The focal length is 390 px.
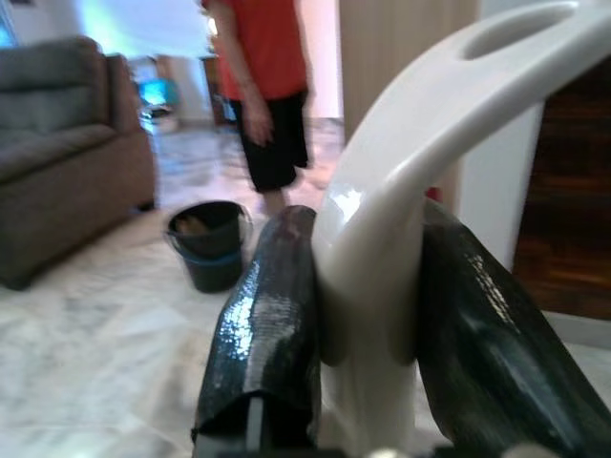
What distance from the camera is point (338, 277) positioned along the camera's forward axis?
6.5cm

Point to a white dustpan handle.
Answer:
[401,200]

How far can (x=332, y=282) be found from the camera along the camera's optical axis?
0.067m

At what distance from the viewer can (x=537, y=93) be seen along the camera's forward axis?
8.7 cm

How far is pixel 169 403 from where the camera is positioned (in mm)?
1021

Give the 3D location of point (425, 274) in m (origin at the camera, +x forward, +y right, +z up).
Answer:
(0.068, 0.021, -0.009)

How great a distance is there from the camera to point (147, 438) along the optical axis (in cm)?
94.8

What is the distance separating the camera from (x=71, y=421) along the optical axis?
3.278 feet

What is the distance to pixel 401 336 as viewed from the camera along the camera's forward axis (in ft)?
0.243

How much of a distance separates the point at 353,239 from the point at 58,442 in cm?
122.1

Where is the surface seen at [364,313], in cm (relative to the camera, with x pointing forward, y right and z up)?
(6.7, 1.0, -1.6)

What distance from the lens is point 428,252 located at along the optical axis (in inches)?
2.66

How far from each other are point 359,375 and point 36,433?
125.1 cm

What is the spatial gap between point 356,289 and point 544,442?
47mm
